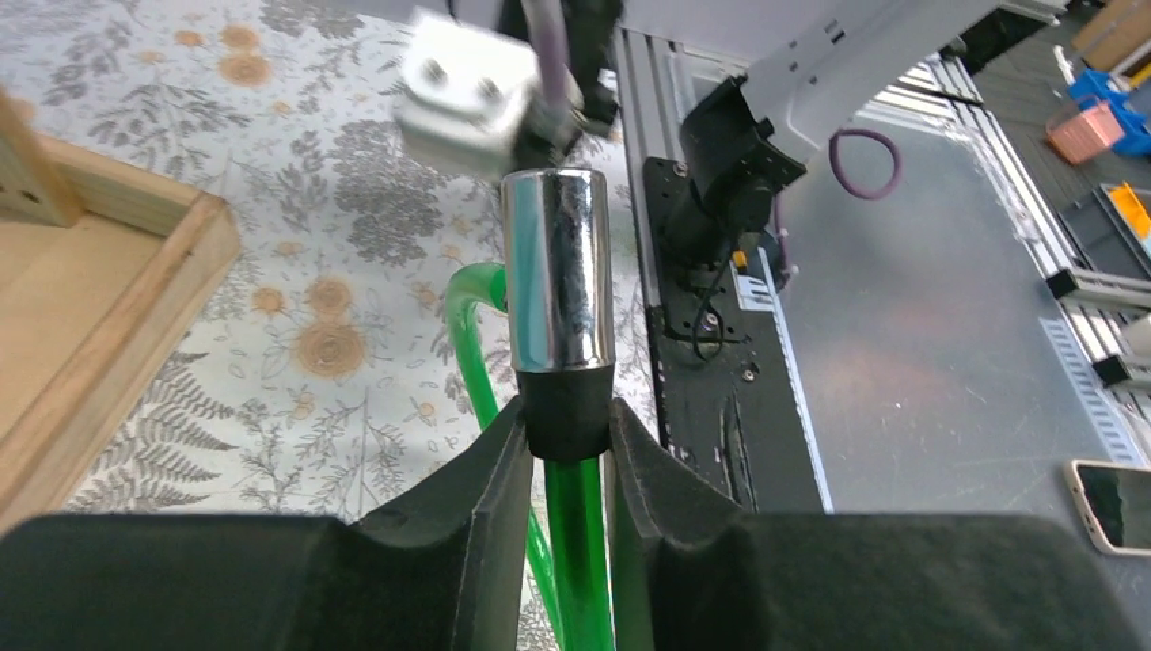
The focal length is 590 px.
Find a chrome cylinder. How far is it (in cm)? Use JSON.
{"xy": [553, 200], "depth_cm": 10.3}
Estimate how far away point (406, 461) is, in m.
0.370
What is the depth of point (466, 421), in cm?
39.5
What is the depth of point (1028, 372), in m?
0.582
